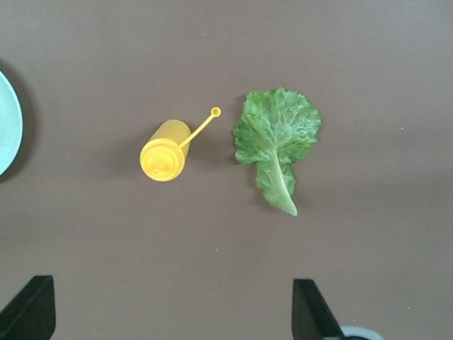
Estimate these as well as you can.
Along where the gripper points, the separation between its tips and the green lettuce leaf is 38.9 cm.
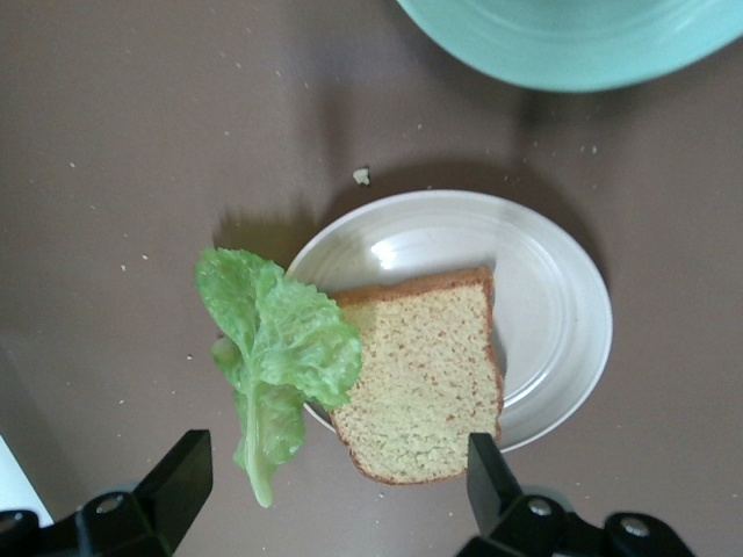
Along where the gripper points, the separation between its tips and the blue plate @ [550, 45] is 4.5 cm.
